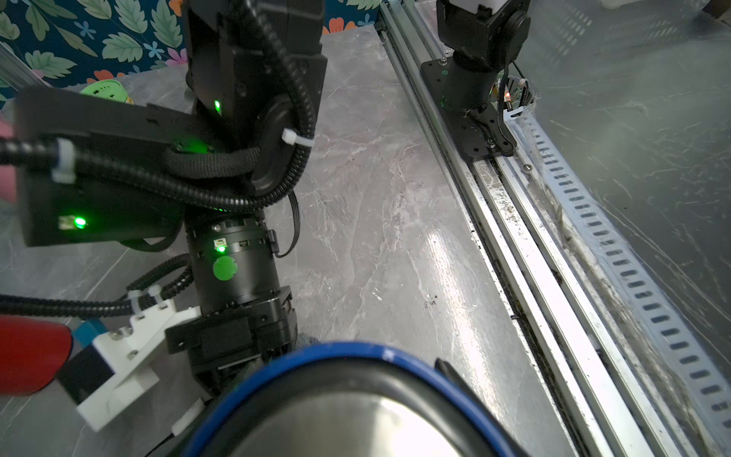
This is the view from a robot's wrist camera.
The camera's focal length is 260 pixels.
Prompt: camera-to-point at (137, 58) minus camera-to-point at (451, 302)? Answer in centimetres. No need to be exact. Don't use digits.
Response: Twenty-five centimetres.

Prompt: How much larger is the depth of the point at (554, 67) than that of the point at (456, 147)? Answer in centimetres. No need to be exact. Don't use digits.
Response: Seven centimetres.

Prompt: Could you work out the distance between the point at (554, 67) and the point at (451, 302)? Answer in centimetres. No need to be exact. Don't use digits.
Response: Forty centimetres.

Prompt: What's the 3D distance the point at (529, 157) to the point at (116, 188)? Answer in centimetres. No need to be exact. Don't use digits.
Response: Thirty-nine centimetres.

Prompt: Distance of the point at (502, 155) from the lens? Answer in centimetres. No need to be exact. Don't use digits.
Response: Thirty-two centimetres.

